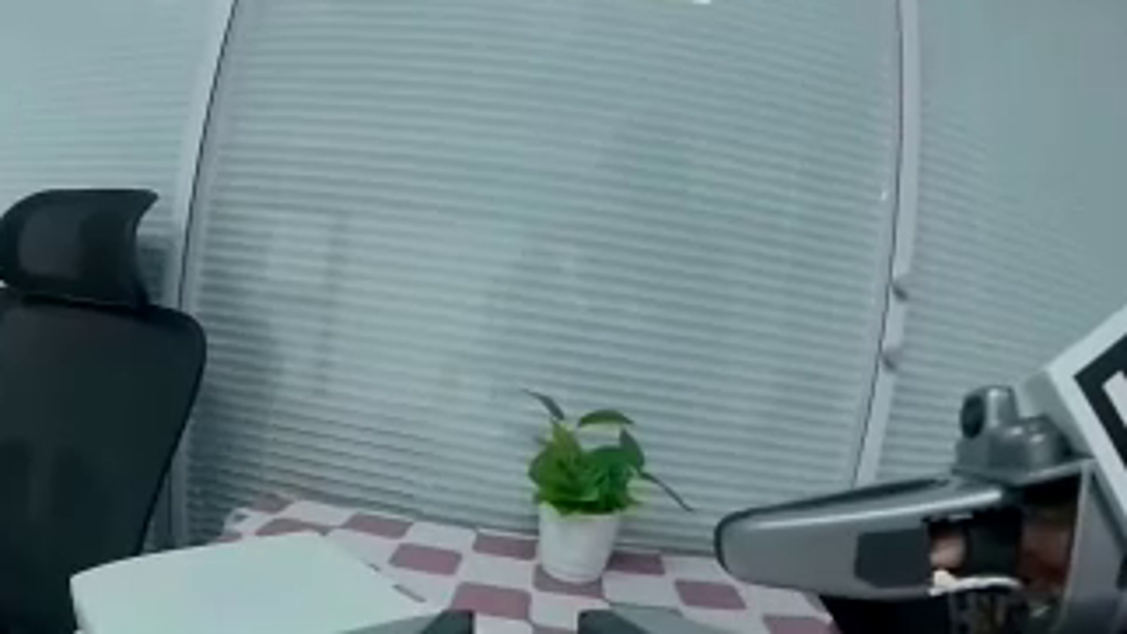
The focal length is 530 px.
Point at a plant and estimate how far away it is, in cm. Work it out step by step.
Pixel: (575, 478)
Opposite edges: (609, 411), (609, 513)
Span in the image = 513 - 411 = 102 px
True span: about 13.1 cm
Distance from the camera = focal length * true span / span in the image = 530 * 13.1 / 102 = 68.1 cm
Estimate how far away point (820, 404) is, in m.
0.718
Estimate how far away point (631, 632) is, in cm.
9.7
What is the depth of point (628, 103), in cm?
70.6
